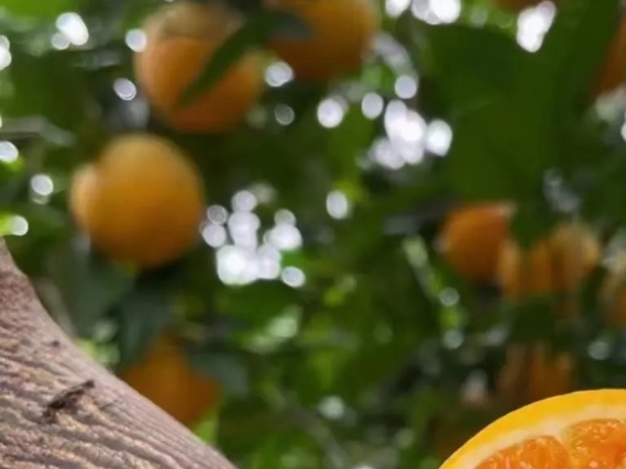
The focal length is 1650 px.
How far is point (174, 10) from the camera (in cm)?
83.2
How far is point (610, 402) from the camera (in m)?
0.55
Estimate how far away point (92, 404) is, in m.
0.59
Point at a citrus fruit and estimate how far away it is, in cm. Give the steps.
Location: (139, 201)
Endpoints: (83, 166), (197, 238)
Apparent size = √((197 − 83)² + (238 − 166)²) = 135 px
True size ≈ 7.0 cm
Depth = focal length × true size / apparent size = 1650 × 7.0 / 135 = 85.6 cm
